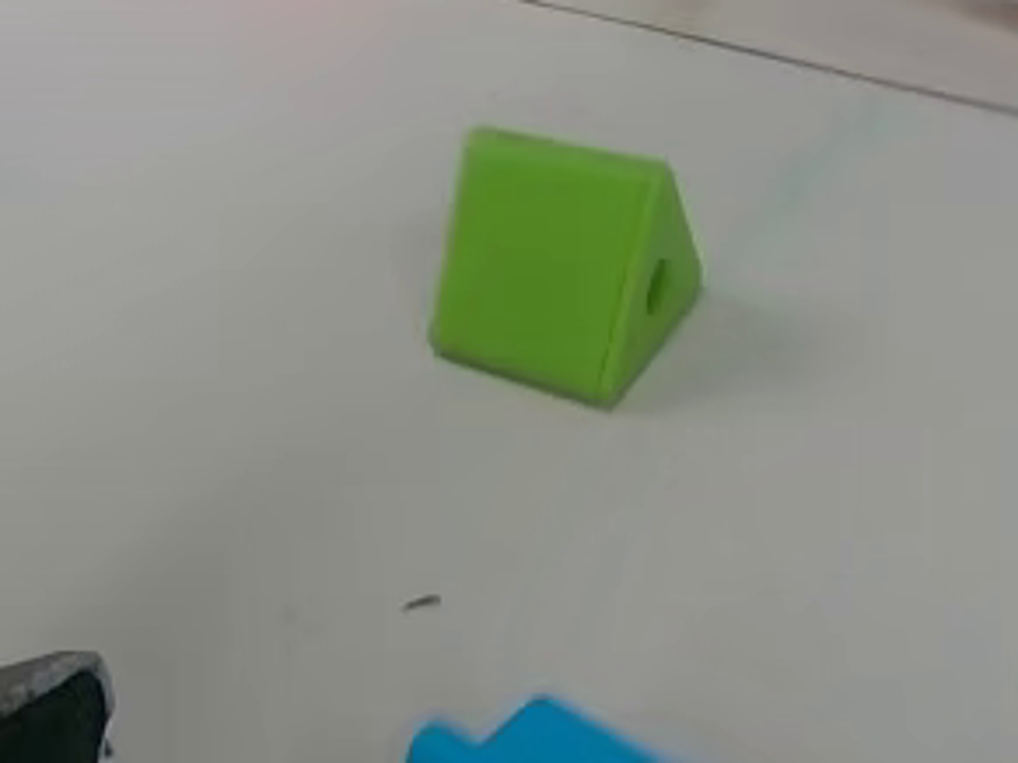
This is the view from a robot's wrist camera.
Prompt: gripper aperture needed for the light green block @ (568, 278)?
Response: Approximately 37 mm

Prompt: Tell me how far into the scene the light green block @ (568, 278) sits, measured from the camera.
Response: Approximately 184 mm

